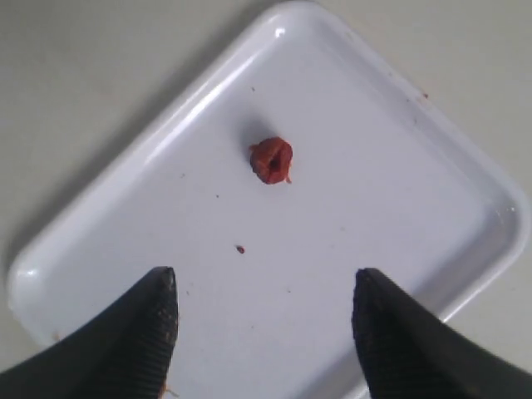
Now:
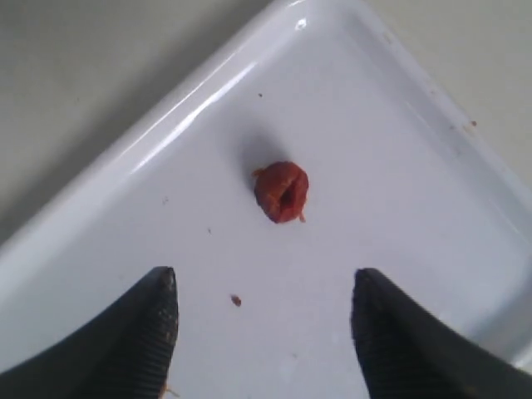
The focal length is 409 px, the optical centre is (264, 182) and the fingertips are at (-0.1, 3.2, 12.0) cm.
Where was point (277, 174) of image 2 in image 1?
[266, 147]
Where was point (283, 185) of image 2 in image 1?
[270, 154]
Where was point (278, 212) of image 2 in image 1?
[267, 175]
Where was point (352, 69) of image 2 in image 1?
[325, 64]
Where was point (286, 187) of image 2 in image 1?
[273, 155]
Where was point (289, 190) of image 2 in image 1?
[276, 158]
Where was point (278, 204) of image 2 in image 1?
[268, 169]
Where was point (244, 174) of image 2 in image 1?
[242, 149]
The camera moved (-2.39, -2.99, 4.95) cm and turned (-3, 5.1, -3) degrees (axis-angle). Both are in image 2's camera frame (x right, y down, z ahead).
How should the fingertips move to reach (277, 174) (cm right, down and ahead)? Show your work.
Match in image 1: (266, 147)
Lens distortion: small
Without the rotation = (266, 147) rotated by (3, -5.1, 3) degrees = (232, 124)
Shift in y = 124 - 174 = -50 px
Pixels from centre = 124 - 182 = -58 px
Depth = (focal length * move down - pixels from centre * move ahead) / shift = (409 * (-2.99) - (-58) * 4.95) / (-50) = (-1222.91 - (-287.1)) / (-50) = -935.81 / (-50) = 18.7 cm
Right of the camera = (x - centre x) * depth / focal length = (277 - 264) * 18.7 / 409 = 0.6 cm
Down from the camera = (y - centre y) * depth / focal length = (174 - 182) * 18.7 / 409 = -0.4 cm
Offset = (right, down, depth) - fingertips = (0.6, -0.4, 18.7) - (-0.1, 3.2, 12.0) = (0.7, -3.6, 6.7) cm
Would closing now pinch that exact spot? no
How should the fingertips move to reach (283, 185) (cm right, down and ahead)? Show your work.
Match in image 1: (270, 154)
Lens distortion: small
Without the rotation = (270, 154) rotated by (3, -5.1, 3) degrees = (236, 132)
Shift in y = 132 - 185 = -53 px
Pixels from centre = 132 - 182 = -50 px
Depth = (focal length * move down - pixels from centre * move ahead) / shift = (409 * (-2.99) - (-50) * 4.95) / (-53) = (-1222.91 - (-247.5)) / (-53) = -975.41 / (-53) = 18.4 cm
Right of the camera = (x - centre x) * depth / focal length = (283 - 264) * 18.4 / 409 = 0.9 cm
Down from the camera = (y - centre y) * depth / focal length = (185 - 182) * 18.4 / 409 = 0.1 cm
Offset = (right, down, depth) - fingertips = (0.9, 0.1, 18.4) - (-0.1, 3.2, 12.0) = (1.0, -3.1, 6.4) cm
Would closing now pinch that exact spot? no
